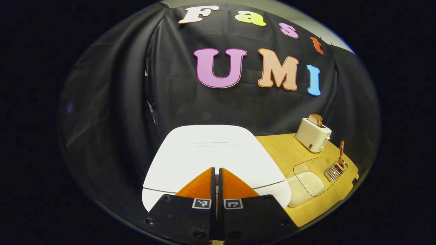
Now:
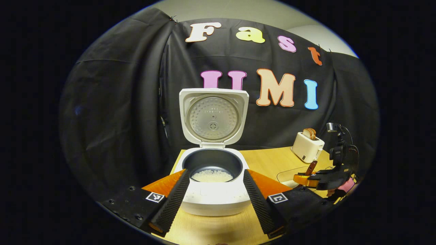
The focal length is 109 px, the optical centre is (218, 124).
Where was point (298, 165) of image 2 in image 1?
[307, 155]
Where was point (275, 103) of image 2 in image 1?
[278, 85]
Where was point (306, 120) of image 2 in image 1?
[309, 106]
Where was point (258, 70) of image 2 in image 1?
[260, 50]
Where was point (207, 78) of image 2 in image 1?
[201, 57]
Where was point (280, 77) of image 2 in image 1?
[283, 59]
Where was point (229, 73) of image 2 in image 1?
[227, 51]
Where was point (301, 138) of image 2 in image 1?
[307, 124]
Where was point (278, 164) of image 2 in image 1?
[284, 153]
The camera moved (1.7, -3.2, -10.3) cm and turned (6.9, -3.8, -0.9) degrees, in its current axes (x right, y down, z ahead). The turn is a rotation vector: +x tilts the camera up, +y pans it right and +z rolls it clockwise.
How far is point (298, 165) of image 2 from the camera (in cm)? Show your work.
Match in image 1: (307, 155)
Lens distortion: too large to triangulate
Depth ≈ 46.7 cm
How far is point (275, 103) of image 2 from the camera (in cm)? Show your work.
Match in image 1: (278, 85)
Lens distortion: too large to triangulate
Depth ≈ 68.1 cm
